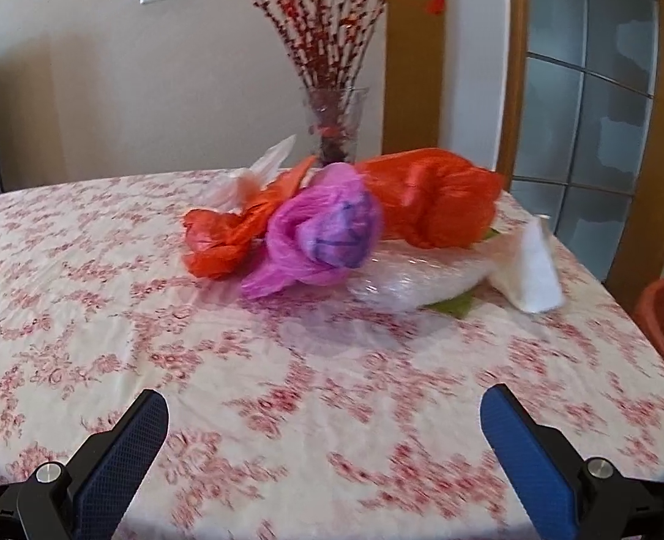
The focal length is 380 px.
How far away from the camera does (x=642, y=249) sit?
1.35m

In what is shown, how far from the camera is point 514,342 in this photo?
0.863 feet

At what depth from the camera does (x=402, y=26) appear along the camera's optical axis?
844mm

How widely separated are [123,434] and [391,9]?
106.3cm

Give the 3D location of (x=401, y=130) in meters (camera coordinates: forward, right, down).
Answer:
(0.999, 0.194, -0.391)

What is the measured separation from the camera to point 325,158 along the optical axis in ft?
2.44

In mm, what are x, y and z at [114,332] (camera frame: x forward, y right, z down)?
(257, -170, 48)

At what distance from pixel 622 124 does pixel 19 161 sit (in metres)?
2.48

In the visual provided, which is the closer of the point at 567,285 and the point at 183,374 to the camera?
the point at 183,374

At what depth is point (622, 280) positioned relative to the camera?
150.7cm

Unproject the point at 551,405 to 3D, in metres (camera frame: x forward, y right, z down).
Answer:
(0.208, 0.146, 0.088)

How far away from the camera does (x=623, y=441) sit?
0.17 metres

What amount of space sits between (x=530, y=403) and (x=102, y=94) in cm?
125.8

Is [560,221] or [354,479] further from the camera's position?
[560,221]

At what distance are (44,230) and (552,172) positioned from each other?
1.69m

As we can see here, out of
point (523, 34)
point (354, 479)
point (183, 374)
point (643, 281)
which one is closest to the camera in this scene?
point (354, 479)

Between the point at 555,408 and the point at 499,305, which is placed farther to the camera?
the point at 499,305

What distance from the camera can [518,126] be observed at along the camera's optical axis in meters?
0.98

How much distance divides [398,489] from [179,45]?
1.12m

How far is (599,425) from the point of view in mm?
187

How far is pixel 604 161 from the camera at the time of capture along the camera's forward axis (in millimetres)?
1329

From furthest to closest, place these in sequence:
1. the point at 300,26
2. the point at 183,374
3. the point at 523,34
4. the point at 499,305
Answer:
the point at 523,34
the point at 300,26
the point at 499,305
the point at 183,374

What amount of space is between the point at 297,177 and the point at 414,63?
0.78 metres
